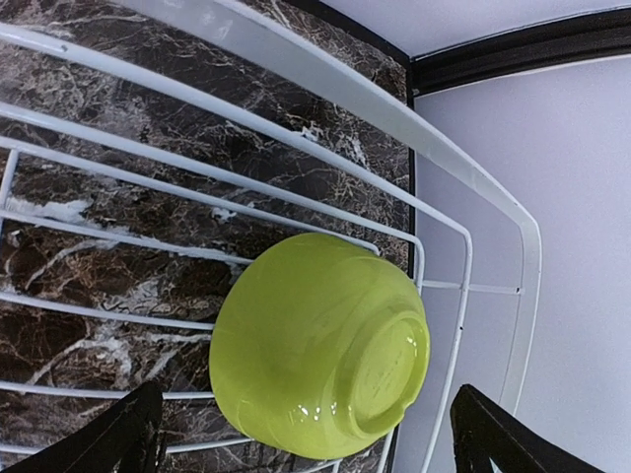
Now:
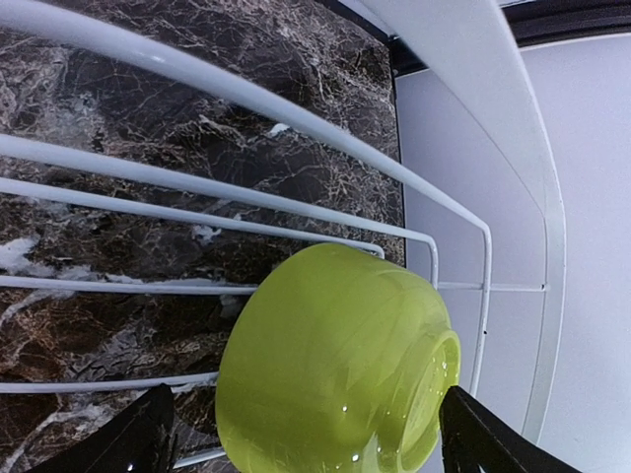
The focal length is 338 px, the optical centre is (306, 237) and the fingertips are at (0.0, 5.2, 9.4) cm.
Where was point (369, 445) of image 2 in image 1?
[324, 397]
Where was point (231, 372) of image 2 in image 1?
[223, 327]
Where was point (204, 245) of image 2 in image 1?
[221, 224]
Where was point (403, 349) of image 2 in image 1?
[363, 319]
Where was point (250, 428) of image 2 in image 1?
[235, 378]
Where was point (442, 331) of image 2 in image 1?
[402, 310]
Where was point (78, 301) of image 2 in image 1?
[116, 253]
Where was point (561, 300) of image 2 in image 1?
[535, 303]
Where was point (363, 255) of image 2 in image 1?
[349, 245]
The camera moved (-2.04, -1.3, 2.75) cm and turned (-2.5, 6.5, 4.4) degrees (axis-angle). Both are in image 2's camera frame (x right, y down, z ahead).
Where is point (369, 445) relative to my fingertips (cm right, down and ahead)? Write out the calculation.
Same point in image 1: (324, 397)
Lens distortion: too large to triangulate
Depth ≈ 8.2 cm
Right of the camera ≈ 1.8 cm
Down from the camera ≈ 5.8 cm
From the fingertips = (right, down, depth) − fingertips = (1.8, 5.8, 8.2) − (0.0, 5.2, 9.4) = (1.8, 0.6, -1.2) cm
Would the fingertips close on that exact spot? yes
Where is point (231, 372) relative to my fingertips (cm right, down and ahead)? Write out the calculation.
Same point in image 1: (223, 327)
Lens distortion: too large to triangulate
Depth ≈ 9.8 cm
Right of the camera ≈ -2.3 cm
Down from the camera ≈ 4.2 cm
From the fingertips = (right, down, depth) − fingertips = (-2.3, 4.2, 9.8) − (0.0, 5.2, 9.4) = (-2.3, -1.0, 0.4) cm
Would the fingertips close on that exact spot? maybe
